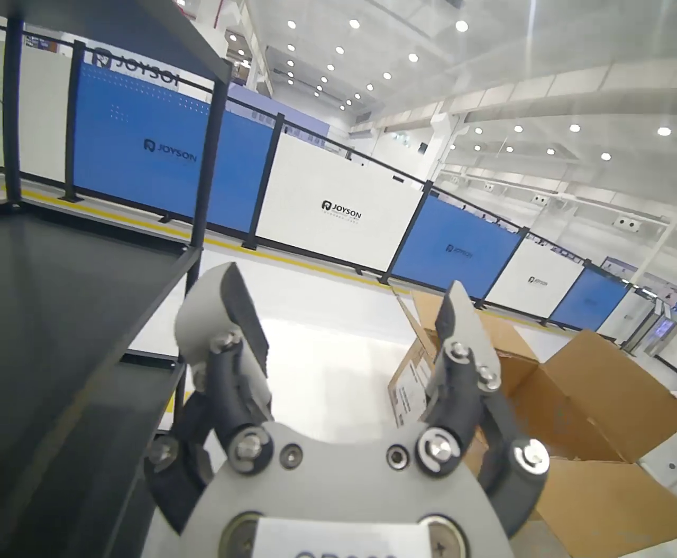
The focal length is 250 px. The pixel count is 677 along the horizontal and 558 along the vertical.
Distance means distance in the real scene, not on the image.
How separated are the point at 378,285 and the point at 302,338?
86.69 inches

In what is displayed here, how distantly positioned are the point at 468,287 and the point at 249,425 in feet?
11.221

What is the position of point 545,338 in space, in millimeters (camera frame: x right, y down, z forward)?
(2602, 779, 3184)

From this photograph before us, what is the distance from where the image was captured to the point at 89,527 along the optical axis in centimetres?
34.4

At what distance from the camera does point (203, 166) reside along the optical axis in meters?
0.478

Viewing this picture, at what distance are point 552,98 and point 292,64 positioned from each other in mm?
6320

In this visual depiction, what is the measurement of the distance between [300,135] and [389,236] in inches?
49.92

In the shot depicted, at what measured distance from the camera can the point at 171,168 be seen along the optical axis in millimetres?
2047

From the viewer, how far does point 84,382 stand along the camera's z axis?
0.227 m

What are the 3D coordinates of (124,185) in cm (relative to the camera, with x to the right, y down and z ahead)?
(-188.3, -79.7, 204.5)

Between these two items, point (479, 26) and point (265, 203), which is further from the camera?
point (479, 26)

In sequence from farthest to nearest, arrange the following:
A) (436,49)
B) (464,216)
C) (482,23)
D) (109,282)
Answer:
1. (436,49)
2. (482,23)
3. (464,216)
4. (109,282)

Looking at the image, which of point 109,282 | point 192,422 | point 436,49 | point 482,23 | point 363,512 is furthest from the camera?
point 436,49

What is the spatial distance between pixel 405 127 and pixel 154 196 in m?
6.728

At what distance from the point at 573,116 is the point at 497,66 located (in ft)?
5.790

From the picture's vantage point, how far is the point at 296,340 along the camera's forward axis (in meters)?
0.563

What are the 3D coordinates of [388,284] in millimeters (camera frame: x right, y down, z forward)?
(490, 64, 2852)

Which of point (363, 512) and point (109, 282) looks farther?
point (109, 282)

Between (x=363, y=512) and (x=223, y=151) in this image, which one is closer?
(x=363, y=512)

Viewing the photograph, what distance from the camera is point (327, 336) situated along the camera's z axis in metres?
0.611

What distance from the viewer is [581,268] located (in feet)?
10.714

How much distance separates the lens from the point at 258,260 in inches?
88.96

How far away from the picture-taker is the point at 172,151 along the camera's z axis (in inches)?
78.43
